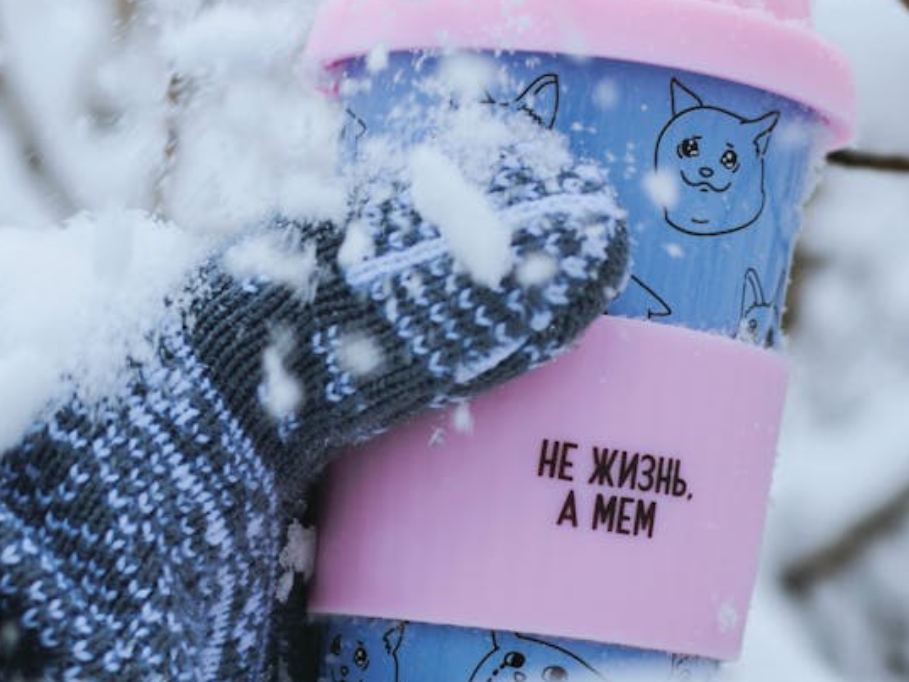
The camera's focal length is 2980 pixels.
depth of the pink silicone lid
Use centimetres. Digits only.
52
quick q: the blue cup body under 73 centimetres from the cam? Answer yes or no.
yes
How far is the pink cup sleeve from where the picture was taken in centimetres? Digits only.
53
